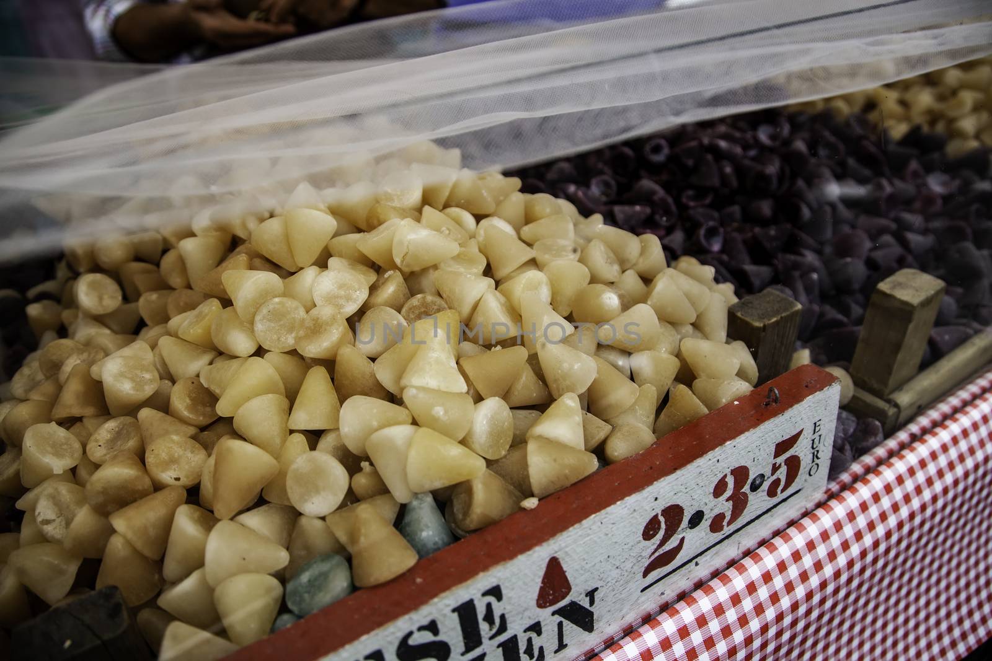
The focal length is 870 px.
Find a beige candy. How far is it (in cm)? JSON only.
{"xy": [240, 553], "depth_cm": 27.0}
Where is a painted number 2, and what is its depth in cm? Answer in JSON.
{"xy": [667, 533], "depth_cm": 29.6}
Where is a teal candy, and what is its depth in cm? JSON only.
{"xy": [318, 585], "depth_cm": 26.5}
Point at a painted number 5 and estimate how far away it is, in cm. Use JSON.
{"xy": [786, 464], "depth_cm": 32.1}
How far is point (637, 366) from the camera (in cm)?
33.6
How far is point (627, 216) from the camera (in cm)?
46.6
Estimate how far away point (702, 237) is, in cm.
46.6
